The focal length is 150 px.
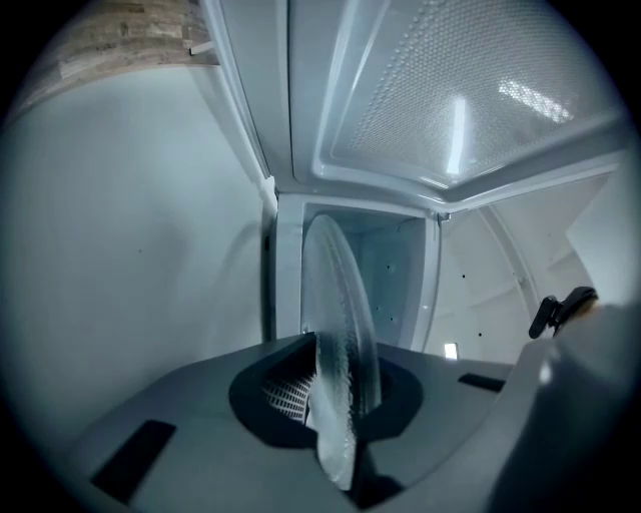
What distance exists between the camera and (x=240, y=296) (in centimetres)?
12.1

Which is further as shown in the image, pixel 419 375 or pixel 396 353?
pixel 396 353

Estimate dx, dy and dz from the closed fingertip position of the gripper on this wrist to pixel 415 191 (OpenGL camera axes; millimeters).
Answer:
(89, 120, -24)

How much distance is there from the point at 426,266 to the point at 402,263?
2.58 inches

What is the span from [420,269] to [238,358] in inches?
9.21

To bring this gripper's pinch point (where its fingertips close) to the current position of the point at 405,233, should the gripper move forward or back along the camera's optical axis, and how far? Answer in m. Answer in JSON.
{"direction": "forward", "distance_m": 0.127}

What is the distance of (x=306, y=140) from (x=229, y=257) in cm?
9.6

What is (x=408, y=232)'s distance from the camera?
0.228 meters

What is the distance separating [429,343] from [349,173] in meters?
0.274

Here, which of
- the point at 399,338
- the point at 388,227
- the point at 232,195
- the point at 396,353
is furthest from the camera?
the point at 388,227

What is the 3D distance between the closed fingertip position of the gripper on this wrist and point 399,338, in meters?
0.197

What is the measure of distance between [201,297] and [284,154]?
105mm

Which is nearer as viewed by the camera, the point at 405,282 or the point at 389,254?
the point at 405,282

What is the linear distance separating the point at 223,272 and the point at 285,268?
0.074 meters

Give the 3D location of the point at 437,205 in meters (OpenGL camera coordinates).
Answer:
(0.143, 0.063, -0.154)

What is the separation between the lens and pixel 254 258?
0.506 feet

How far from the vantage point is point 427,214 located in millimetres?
186

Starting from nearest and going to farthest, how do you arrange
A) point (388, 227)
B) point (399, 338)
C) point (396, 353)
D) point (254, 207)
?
point (396, 353) < point (254, 207) < point (399, 338) < point (388, 227)

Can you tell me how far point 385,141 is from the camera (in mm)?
87

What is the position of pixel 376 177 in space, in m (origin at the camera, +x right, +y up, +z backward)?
(0.051, 0.073, -0.126)

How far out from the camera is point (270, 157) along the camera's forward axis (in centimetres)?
9.6

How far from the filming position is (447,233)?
0.187 metres

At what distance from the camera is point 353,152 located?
101mm

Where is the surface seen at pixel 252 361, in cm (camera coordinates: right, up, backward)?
(-3.4, -5.2, -6.3)

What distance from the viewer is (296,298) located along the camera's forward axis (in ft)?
0.539

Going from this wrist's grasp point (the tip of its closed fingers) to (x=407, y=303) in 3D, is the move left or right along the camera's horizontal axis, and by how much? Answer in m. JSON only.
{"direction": "right", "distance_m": 0.132}

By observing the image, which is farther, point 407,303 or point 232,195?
point 407,303
